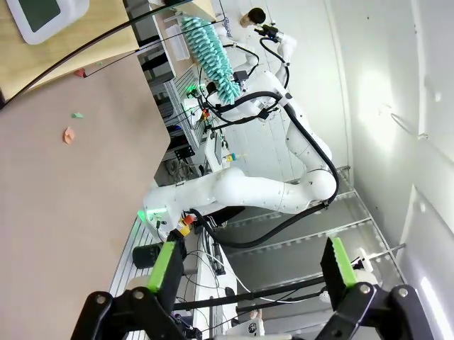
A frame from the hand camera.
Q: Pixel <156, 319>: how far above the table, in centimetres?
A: It's 30.5cm up.
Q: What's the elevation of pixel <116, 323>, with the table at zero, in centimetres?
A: It's 28.4cm up.
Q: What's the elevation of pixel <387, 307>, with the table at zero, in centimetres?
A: Its height is 39.1cm.
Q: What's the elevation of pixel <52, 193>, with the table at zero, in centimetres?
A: It's 0.0cm up.
